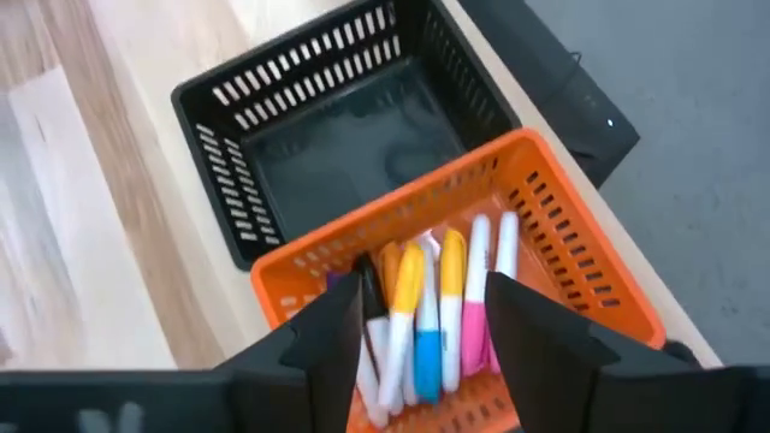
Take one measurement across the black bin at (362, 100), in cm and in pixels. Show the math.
True size ~ 15.4 cm
Opposite edges: (203, 182), (467, 43)
Size in the image = sqrt((467 - 203)**2 + (182 - 43)**2) = 298 px
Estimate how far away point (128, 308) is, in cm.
24.2
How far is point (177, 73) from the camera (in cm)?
27.6
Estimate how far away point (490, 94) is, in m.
0.198
